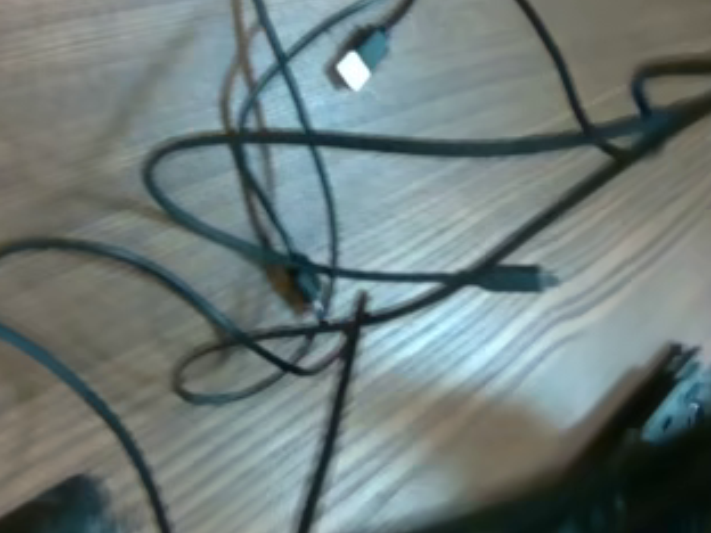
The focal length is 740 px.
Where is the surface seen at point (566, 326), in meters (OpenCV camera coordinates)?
(0.136, 0.039, 0.466)

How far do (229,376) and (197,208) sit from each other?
68 mm

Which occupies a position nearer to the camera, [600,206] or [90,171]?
[90,171]

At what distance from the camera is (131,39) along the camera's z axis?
0.259 meters

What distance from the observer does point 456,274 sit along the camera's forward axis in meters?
0.389

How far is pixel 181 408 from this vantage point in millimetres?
287

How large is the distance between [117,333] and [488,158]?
0.718 feet

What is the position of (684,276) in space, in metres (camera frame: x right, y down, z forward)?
(0.268, 0.008, 0.581)

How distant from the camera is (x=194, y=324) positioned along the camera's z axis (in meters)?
0.287

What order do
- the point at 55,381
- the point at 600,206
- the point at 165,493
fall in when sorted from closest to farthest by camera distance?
the point at 55,381
the point at 165,493
the point at 600,206

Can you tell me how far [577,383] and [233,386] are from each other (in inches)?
10.56

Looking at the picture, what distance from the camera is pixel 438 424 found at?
39.1 centimetres

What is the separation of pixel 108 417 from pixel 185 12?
0.147m

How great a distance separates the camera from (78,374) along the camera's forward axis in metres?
0.259

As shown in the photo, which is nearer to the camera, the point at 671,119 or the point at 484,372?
the point at 484,372

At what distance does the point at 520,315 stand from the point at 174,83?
0.247 m

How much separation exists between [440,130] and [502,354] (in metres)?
0.137

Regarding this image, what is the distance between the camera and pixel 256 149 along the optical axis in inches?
11.71

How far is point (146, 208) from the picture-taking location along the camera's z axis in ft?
0.883

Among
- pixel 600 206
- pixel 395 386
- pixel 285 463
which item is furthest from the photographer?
pixel 600 206

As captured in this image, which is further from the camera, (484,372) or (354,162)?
(484,372)

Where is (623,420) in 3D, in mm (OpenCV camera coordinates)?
(198, 114, 534)

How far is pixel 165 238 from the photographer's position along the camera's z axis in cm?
27.5
